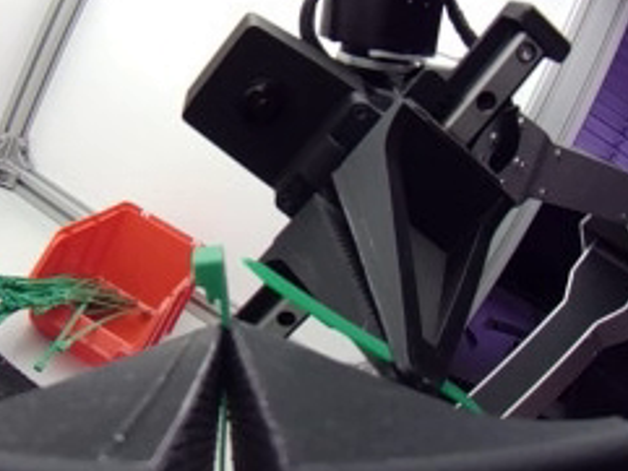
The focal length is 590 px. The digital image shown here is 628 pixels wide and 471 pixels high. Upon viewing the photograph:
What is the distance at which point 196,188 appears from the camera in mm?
869

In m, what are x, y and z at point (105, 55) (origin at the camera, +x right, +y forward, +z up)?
(-0.324, 0.856, 0.282)

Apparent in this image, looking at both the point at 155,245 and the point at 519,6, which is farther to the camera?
the point at 155,245

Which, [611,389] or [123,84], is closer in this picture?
[123,84]

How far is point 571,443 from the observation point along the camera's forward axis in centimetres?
4.5

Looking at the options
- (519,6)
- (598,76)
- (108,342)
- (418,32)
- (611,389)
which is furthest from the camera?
(611,389)

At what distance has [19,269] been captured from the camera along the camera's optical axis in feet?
2.289

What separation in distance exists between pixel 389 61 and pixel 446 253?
118 millimetres

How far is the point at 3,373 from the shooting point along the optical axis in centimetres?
50.1

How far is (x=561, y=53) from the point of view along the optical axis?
165 mm

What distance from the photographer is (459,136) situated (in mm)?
178

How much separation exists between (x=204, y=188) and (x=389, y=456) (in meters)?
0.842

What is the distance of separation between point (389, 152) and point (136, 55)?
788mm

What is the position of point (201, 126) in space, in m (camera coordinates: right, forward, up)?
(-0.038, 0.199, 0.038)

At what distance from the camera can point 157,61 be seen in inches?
33.20

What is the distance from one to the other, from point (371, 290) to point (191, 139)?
0.762m

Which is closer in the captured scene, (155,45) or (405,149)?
(405,149)

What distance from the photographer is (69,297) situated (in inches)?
22.56

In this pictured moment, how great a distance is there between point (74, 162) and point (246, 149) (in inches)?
31.04

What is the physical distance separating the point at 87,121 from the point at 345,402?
91.7 cm

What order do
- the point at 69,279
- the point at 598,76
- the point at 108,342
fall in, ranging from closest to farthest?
1. the point at 108,342
2. the point at 69,279
3. the point at 598,76

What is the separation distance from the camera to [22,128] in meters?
0.880

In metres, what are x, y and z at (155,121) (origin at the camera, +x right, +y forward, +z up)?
(-0.240, 0.862, 0.174)
